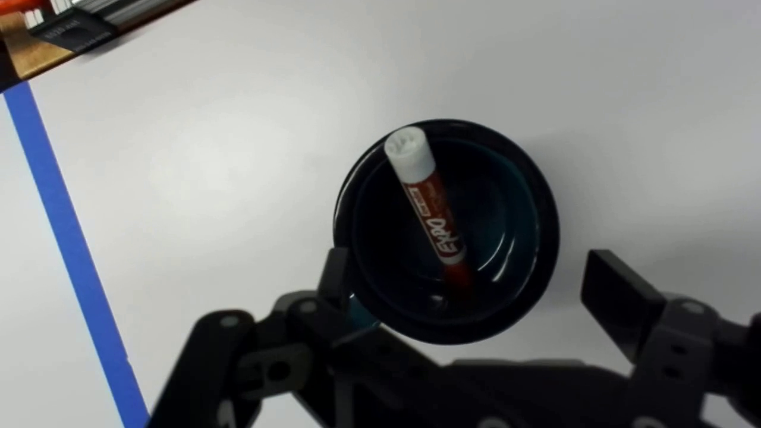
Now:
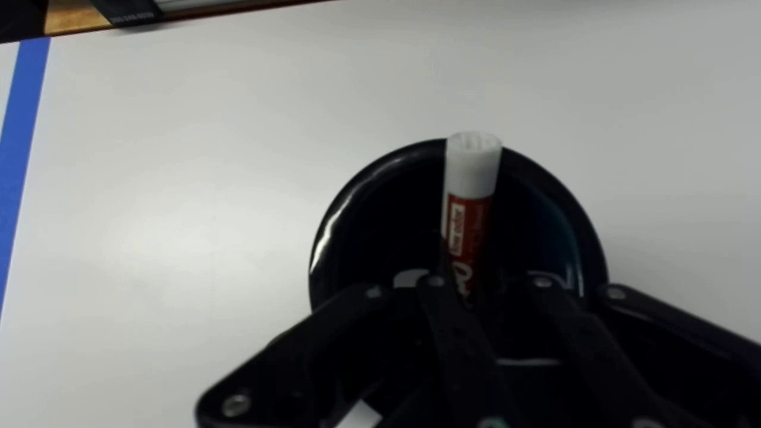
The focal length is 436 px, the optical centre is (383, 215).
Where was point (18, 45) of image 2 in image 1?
[3, 96]
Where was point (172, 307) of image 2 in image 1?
[239, 285]
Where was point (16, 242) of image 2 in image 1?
[97, 267]
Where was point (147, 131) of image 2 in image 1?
[155, 147]
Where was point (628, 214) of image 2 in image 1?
[586, 114]
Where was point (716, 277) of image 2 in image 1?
[664, 151]
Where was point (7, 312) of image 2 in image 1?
[118, 319]
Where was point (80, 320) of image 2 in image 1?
[175, 311]
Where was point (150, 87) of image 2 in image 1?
[139, 105]
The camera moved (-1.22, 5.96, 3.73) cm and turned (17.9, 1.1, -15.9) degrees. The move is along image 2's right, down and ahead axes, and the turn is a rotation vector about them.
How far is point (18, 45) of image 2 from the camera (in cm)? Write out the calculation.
In image 1: (3, 96)
Lens distortion: small
With the camera's turn undone = (3, 96) rotated by (-17.9, -1.1, 15.9) degrees = (42, 138)
Parallax in y = 138 − 45 = 93 px
Pixels from centre = 138 − 215 = -77 px
Depth = (focal length × move down − pixels from centre × move ahead) ÷ parallax = (436 × 5.96 − (-77) × 3.73) ÷ 93 = (2598.56 − (-287.21)) ÷ 93 = 2885.77 ÷ 93 = 31.0 cm
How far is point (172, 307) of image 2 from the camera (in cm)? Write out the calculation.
In image 1: (239, 285)
Lens distortion: small
With the camera's turn undone = (239, 285) rotated by (-17.9, -1.1, 15.9) degrees = (181, 386)
Parallax in y = 386 − 307 = 79 px
Pixels from centre = 386 − 215 = 171 px
Depth = (focal length × move down − pixels from centre × move ahead) ÷ parallax = (436 × 5.96 − 171 × 3.73) ÷ 79 = (2598.56 − 637.83) ÷ 79 = 1960.73 ÷ 79 = 24.8 cm
